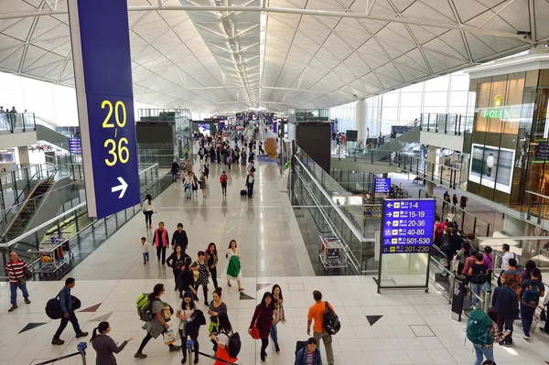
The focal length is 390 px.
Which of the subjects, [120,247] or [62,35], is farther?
[62,35]

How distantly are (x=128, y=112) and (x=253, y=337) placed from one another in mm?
4052

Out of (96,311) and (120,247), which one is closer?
(96,311)

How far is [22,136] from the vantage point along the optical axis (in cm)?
2214

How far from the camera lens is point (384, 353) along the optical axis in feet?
21.9

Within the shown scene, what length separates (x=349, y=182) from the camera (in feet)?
90.9

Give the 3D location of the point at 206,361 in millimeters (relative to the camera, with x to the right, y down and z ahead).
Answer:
(-1144, 3010, 6492)

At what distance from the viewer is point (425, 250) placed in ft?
29.6

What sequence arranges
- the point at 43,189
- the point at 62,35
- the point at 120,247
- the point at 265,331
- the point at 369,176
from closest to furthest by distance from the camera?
the point at 265,331, the point at 120,247, the point at 43,189, the point at 62,35, the point at 369,176

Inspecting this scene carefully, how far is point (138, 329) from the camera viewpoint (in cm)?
747

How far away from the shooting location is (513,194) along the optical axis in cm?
1486

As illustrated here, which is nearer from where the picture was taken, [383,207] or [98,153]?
[98,153]

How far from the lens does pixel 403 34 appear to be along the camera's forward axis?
22812 mm

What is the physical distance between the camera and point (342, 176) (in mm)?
31516

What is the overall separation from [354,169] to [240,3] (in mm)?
15728

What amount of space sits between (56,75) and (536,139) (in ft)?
114

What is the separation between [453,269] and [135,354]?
7480mm

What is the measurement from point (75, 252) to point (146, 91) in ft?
161

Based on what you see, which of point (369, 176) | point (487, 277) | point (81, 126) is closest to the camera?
point (81, 126)

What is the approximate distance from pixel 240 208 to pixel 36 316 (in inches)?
409

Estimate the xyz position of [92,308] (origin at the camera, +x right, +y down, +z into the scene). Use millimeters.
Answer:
(-3918, 2724, 8344)

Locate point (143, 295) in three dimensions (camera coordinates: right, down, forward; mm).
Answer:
(-2192, 1894, 6457)

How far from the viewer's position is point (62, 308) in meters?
6.76
